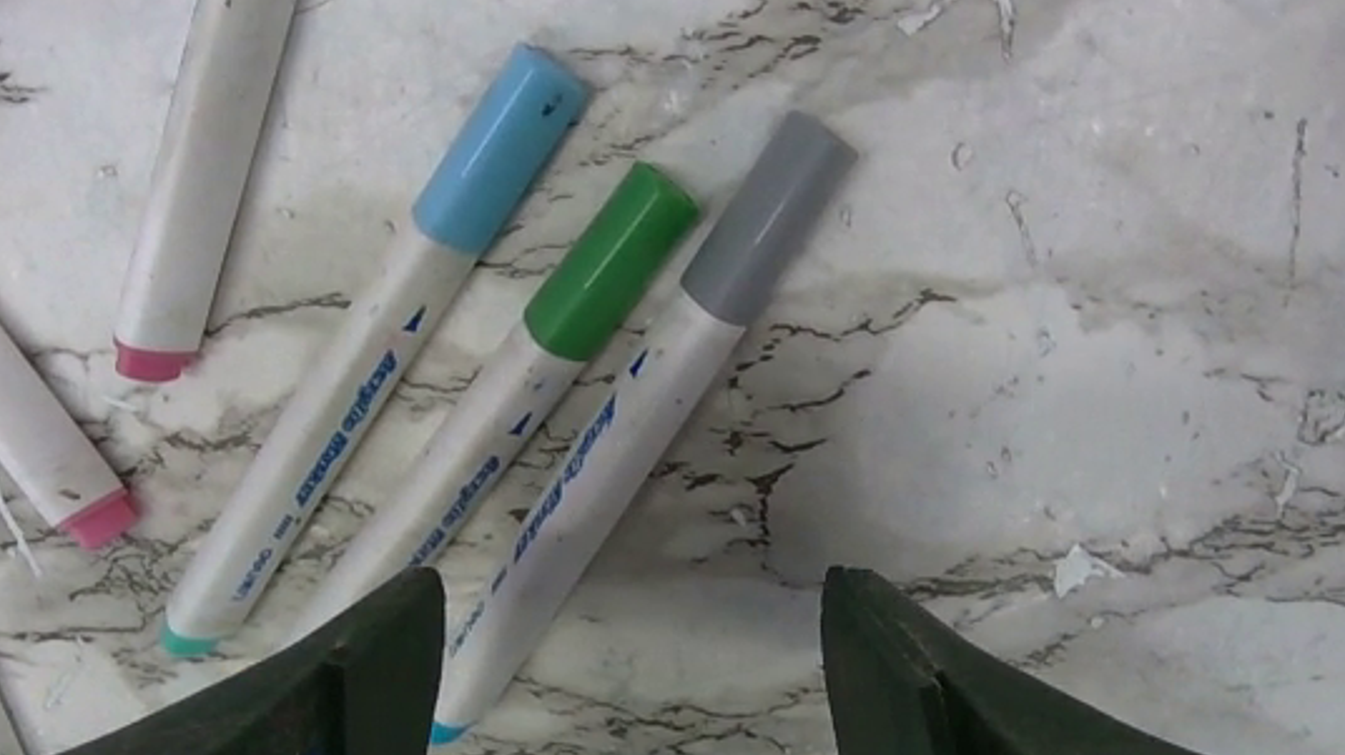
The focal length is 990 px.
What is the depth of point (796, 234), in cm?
14.5
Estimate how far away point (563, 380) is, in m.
0.158
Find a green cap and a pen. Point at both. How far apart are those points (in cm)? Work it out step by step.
Green cap: pixel (590, 292), depth: about 14.9 cm
Pen: pixel (726, 287), depth: about 14.7 cm
Gap in the image plane: about 2.0 cm
Depth gap = 14.9 - 14.7 = 0.2 cm
Total distance = sqrt(gap in the image plane^2 + depth gap^2) = sqrt(2.0^2 + 0.2^2) = 2.0 cm
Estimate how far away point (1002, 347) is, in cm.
15.2
